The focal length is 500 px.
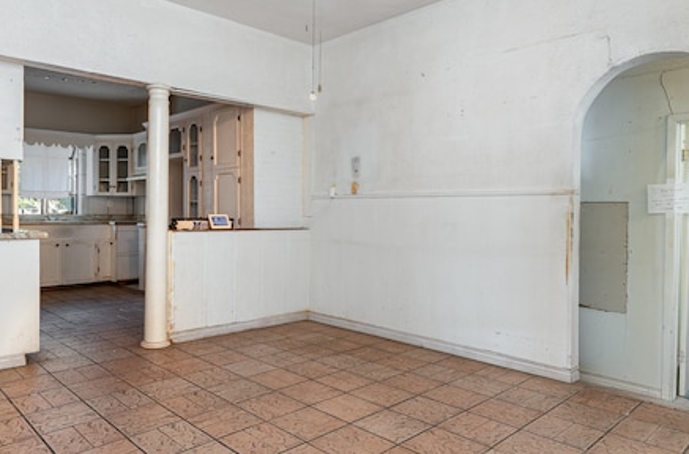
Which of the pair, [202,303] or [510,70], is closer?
[510,70]

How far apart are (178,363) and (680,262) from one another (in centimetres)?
421

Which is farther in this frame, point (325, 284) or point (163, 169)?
point (325, 284)

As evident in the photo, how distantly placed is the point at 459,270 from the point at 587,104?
1.62 metres

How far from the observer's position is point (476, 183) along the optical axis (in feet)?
14.2

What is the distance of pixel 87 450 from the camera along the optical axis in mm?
2529

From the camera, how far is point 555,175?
3.89 metres

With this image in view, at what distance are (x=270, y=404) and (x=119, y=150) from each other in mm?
6910

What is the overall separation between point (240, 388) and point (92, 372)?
1.21 m

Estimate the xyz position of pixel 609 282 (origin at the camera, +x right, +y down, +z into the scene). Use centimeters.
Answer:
(235, 49, 472)

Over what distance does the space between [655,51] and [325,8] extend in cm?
266

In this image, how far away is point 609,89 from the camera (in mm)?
4630

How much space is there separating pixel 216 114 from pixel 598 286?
4.46 metres

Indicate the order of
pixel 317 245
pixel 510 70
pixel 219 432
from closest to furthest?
1. pixel 219 432
2. pixel 510 70
3. pixel 317 245

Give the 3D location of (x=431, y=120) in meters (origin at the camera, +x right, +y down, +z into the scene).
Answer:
(0.78, -0.97, 4.64)

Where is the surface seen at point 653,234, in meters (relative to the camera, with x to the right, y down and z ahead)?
(2.57, 0.05, 4.44)

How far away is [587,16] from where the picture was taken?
3720 millimetres

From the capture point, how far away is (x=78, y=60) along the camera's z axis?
3.85 m

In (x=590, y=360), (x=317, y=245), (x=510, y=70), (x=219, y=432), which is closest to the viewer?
(x=219, y=432)

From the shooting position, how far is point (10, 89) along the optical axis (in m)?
3.69

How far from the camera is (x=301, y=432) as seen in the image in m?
2.85

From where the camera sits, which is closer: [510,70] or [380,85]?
[510,70]

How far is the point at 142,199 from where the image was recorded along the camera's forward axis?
9.01 metres
